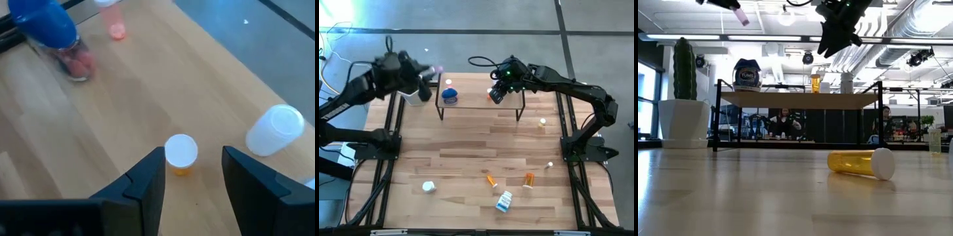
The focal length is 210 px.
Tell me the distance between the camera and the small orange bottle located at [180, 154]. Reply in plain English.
Measured from the camera, the small orange bottle located at [180, 154] is 16.3 centimeters away.
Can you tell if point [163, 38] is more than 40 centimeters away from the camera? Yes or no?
no
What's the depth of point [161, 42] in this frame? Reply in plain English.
Point [161, 42] sits 28.1 centimeters from the camera.
